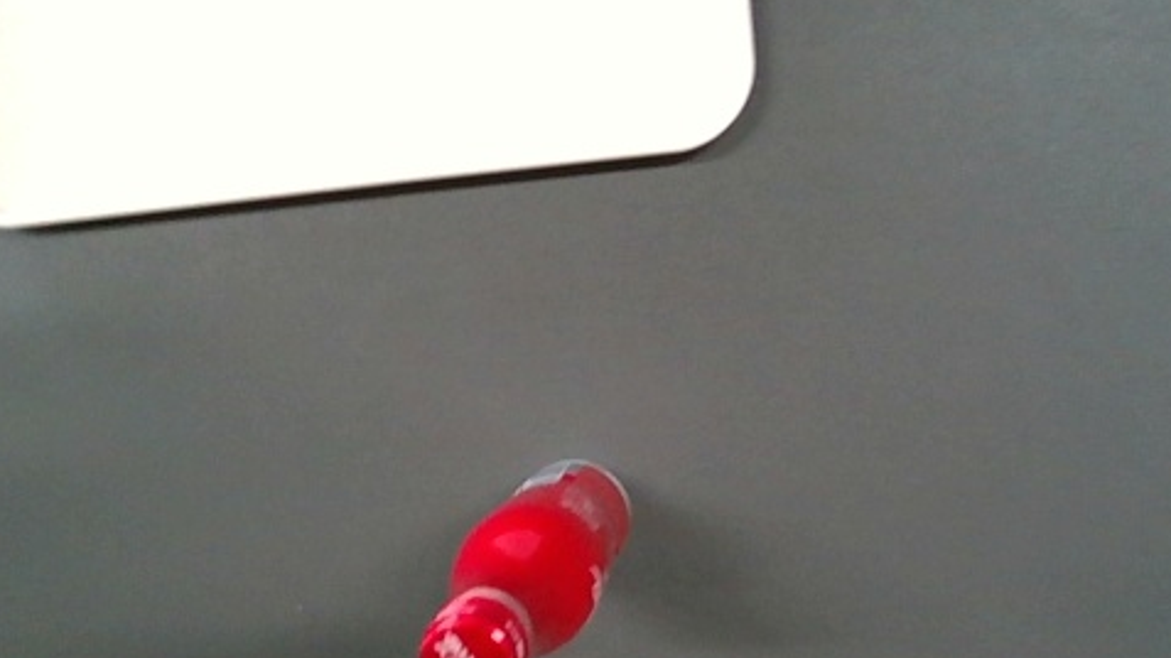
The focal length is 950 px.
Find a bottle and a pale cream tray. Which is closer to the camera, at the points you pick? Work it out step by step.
Bottle: pixel (531, 565), depth ≈ 30.0 cm
Pale cream tray: pixel (170, 18), depth ≈ 42.6 cm
Compare the depths: 30.0 < 42.6
Closer to the camera: bottle
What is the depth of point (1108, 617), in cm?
41.7
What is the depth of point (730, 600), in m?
0.434
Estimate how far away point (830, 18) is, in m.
0.400
